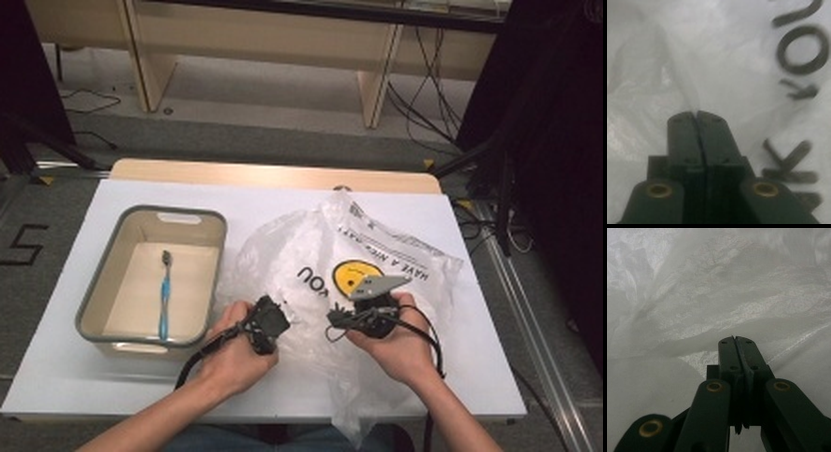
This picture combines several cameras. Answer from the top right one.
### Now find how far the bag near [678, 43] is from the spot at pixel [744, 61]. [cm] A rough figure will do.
About 4 cm, straight-line.

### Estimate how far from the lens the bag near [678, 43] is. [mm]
Roughly 194 mm from the viewpoint.

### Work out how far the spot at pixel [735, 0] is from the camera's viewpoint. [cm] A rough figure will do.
It's 21 cm away.

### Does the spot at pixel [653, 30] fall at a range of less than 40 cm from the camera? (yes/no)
Yes.

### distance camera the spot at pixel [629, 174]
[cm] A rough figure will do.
15 cm or so.

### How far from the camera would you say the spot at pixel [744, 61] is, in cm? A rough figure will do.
That's 19 cm.

